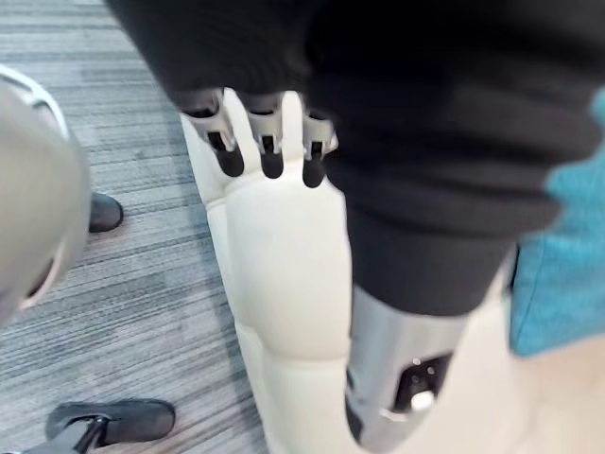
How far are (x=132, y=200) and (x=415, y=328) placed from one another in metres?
0.57

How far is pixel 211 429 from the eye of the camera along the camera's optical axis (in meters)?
0.54

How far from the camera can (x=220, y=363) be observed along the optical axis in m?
0.55

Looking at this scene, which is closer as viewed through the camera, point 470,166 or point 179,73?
point 470,166

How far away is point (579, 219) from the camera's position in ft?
0.90

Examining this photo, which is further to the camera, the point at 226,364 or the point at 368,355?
the point at 226,364

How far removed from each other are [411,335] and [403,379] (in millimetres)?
14

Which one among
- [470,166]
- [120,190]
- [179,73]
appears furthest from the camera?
[120,190]

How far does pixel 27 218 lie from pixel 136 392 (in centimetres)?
44.1

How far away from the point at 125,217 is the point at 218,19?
1.807 feet

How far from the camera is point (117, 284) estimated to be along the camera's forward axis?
49.8cm

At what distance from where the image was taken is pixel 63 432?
439 millimetres

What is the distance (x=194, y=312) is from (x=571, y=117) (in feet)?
1.91

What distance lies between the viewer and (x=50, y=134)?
206 millimetres

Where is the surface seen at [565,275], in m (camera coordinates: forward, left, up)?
(0.288, -0.259, -0.040)

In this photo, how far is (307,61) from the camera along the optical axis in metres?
0.06

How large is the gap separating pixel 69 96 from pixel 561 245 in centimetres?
73.5

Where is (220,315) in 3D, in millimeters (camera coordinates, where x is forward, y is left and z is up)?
(556, 174, -154)

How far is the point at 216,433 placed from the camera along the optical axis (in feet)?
1.77

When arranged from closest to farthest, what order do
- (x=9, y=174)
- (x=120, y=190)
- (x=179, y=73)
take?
(x=179, y=73), (x=9, y=174), (x=120, y=190)

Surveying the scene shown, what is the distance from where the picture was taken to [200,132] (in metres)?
0.12

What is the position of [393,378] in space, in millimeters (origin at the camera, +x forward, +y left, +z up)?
(67, -20, -33)
